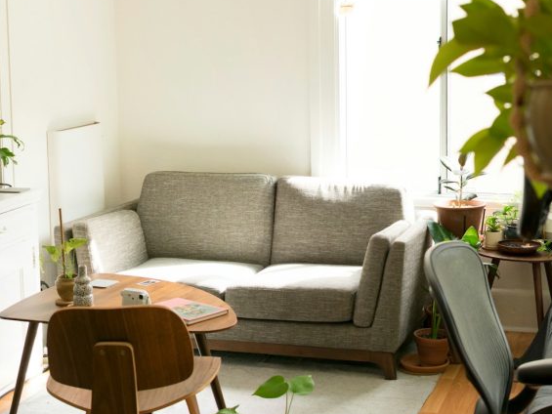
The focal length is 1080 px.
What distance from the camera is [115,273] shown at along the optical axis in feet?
16.4

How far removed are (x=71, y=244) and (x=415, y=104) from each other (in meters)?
2.35

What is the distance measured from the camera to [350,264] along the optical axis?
18.5 ft

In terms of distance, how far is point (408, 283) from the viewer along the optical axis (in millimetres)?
5146

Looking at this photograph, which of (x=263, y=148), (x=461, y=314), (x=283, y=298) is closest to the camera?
(x=461, y=314)

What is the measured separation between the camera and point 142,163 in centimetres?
642

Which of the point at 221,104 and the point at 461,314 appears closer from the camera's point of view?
the point at 461,314

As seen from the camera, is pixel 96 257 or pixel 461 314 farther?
pixel 96 257

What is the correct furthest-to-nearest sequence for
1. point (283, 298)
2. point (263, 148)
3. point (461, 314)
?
point (263, 148), point (283, 298), point (461, 314)

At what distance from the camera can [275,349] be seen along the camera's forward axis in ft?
17.1

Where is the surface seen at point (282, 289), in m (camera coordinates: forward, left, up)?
(5.13, -0.03, -0.39)

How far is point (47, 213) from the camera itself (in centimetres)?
562

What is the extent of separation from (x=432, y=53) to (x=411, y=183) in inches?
28.6

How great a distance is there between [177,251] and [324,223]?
2.82ft

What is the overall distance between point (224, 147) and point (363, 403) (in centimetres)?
202

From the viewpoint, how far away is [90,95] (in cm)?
604

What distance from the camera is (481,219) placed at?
5462mm

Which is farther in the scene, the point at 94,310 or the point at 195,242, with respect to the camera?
the point at 195,242

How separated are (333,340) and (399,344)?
11.9 inches

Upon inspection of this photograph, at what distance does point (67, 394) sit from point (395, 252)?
1.92 metres

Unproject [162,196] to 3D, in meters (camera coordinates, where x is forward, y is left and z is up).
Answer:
(5.98, 0.63, 0.06)

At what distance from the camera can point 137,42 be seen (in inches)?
249

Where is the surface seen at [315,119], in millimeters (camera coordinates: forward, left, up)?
(6019, -217, 485)
